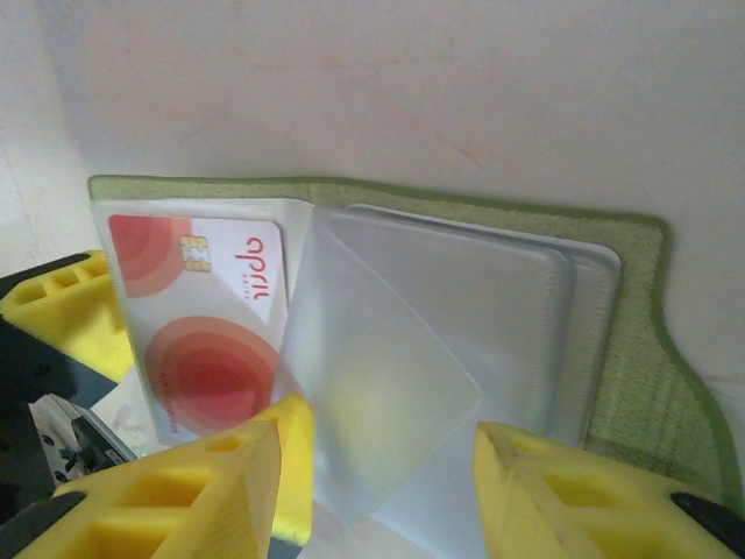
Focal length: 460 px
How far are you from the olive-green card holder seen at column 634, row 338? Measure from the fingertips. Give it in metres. About 0.054 metres.
